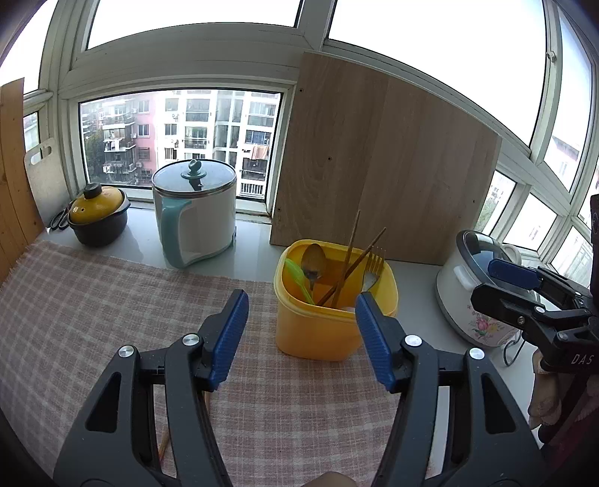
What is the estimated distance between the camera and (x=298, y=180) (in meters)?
0.448

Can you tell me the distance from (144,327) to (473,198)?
76.7 cm

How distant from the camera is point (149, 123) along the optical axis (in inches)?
17.75

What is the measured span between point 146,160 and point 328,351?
63.0cm

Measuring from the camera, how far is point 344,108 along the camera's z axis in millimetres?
384

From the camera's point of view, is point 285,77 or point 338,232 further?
point 338,232

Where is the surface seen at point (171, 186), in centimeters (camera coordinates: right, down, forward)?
(-21.8, -8.5, 34.1)

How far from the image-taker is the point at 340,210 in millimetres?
482

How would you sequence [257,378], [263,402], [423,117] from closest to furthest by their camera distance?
[263,402] → [257,378] → [423,117]

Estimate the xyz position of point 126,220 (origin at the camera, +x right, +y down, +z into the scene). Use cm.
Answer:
(-40.9, -3.7, 42.9)

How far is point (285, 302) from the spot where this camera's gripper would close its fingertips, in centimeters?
10.1

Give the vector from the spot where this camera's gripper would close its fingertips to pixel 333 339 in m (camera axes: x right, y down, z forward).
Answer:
(0.039, 0.088, 0.124)

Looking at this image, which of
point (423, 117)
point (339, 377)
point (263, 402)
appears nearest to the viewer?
point (263, 402)

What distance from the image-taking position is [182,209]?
12.77 inches

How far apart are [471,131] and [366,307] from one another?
22.06 inches

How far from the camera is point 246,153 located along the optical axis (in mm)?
534

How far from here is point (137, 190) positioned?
1.771 feet

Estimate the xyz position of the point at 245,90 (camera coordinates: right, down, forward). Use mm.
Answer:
(-122, -324, 428)

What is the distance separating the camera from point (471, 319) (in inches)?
13.02

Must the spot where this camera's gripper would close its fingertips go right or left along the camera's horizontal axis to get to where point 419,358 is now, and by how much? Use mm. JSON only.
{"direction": "right", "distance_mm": 43}

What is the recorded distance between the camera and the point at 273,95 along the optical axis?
0.448 m

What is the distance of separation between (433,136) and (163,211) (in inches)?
21.36

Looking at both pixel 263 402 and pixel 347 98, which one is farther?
pixel 347 98

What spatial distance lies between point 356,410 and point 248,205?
51.6 cm

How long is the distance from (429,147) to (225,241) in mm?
478

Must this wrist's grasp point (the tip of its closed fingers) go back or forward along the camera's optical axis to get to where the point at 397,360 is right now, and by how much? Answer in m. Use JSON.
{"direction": "back", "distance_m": 0.061}
